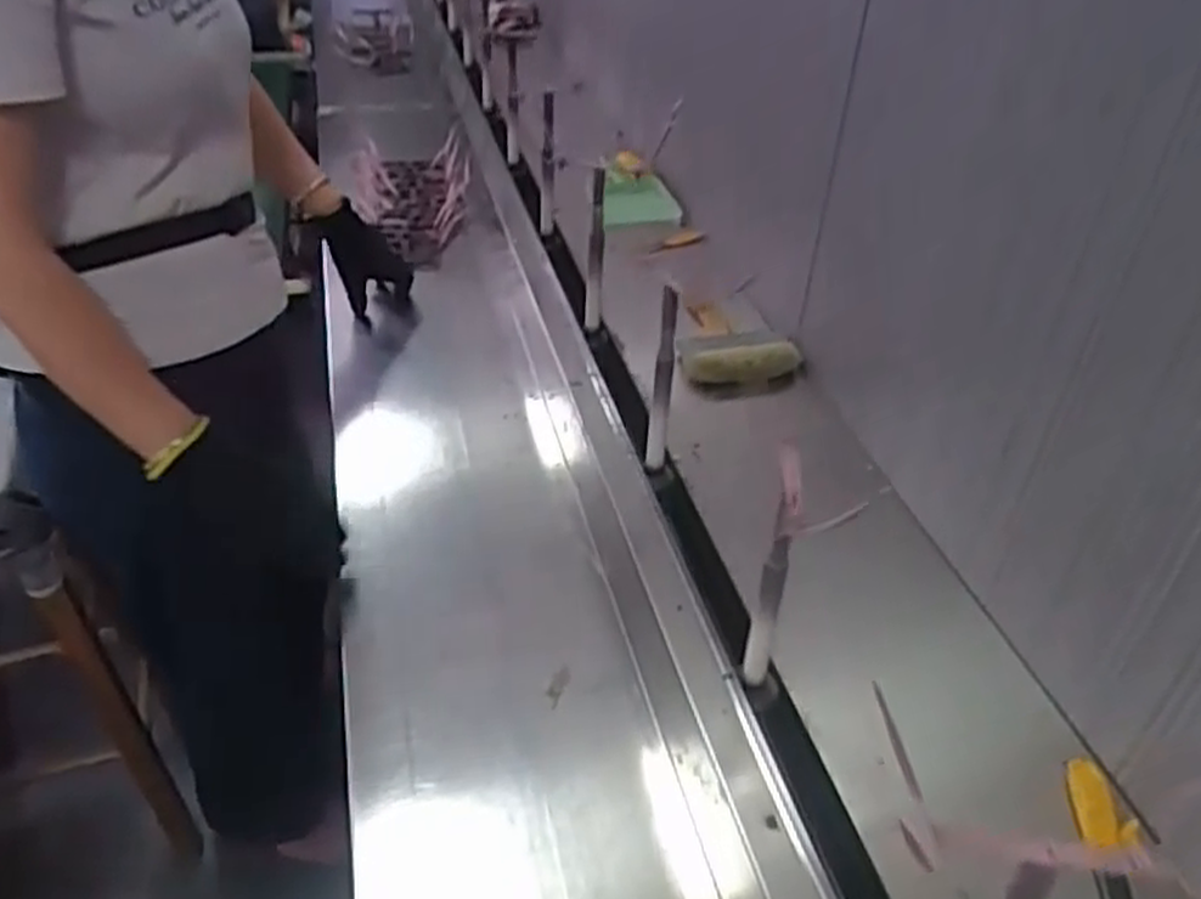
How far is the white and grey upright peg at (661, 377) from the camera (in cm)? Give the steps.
Edge pixels: (671, 283), (653, 473)
Real span ≈ 16.8 cm
Span in the image = √((671 - 653)² + (473 - 283)²) = 191 px
Focal length ≈ 970 px
Distance = focal length × real span / span in the image = 970 × 16.8 / 191 = 85.3 cm
